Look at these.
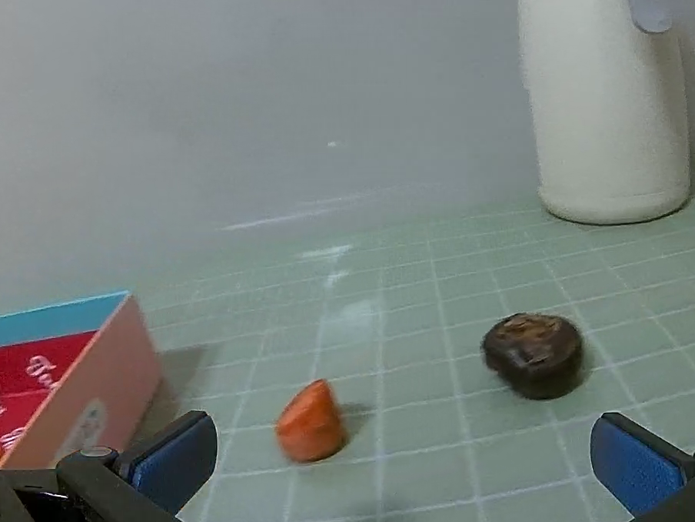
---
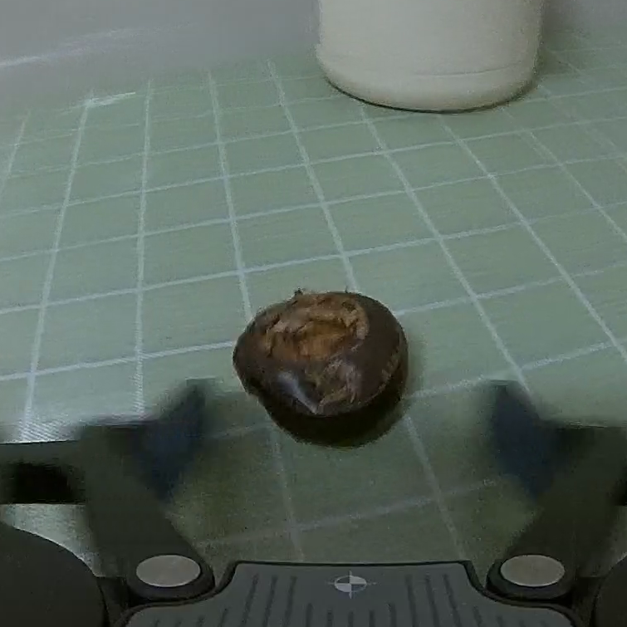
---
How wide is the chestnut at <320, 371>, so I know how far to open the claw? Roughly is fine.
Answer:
4 cm
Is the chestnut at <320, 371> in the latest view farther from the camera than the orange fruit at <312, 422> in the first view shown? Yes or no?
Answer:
No
